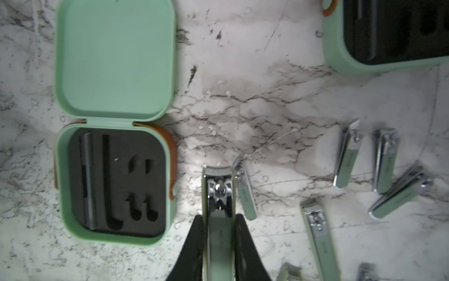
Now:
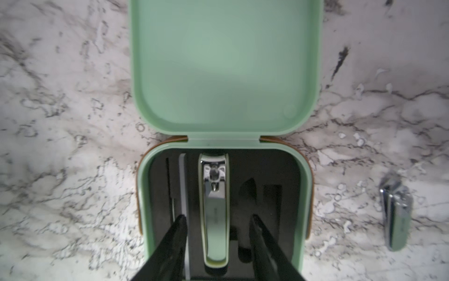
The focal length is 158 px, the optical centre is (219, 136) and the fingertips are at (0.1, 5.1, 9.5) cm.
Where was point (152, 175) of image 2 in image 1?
[70, 149]
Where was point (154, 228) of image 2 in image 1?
[71, 188]
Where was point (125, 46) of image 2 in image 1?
[52, 64]
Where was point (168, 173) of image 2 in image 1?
[80, 147]
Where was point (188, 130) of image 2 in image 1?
[91, 115]
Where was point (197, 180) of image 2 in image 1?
[99, 154]
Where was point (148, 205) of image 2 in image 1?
[65, 170]
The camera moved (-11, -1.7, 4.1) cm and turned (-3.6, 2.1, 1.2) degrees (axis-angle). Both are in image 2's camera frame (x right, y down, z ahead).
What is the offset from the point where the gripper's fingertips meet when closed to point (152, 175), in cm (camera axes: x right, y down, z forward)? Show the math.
In image 1: (70, 149)
Lens distortion: small
Without the rotation = (70, 149) rotated by (3.6, -2.1, -1.2) degrees = (59, 143)
Disparity in x = 59 − 152 = -93 px
Pixels from centre = 59 − 219 = -160 px
Depth = (focal length × move right − pixels from centre × move ahead) / disparity = (158 × (-11) − (-160) × 4.1) / (-93) = (-1738 − (-656)) / (-93) = -1082 / (-93) = 11.6 cm
Right of the camera ≈ -4.9 cm
Down from the camera ≈ 2.7 cm
Offset = (right, down, depth) − fingertips = (-4.9, 2.7, 11.6) − (0.1, 5.1, 9.5) = (-5.0, -2.4, 2.1) cm
Between the fingers? no
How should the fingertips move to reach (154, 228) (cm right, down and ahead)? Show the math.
In image 1: (71, 188)
Lens distortion: small
Without the rotation = (71, 188) rotated by (3.6, -2.1, -1.2) degrees = (64, 182)
Disparity in x = 64 − 154 = -90 px
Pixels from centre = 64 − 219 = -155 px
Depth = (focal length × move right − pixels from centre × move ahead) / disparity = (158 × (-11) − (-155) × 4.1) / (-90) = (-1738 − (-635.5)) / (-90) = -1102.5 / (-90) = 12.2 cm
Right of the camera ≈ -5.0 cm
Down from the camera ≈ 6.6 cm
Offset = (right, down, depth) − fingertips = (-5.0, 6.6, 12.2) − (0.1, 5.1, 9.5) = (-5.1, 1.5, 2.7) cm
Between the fingers? no
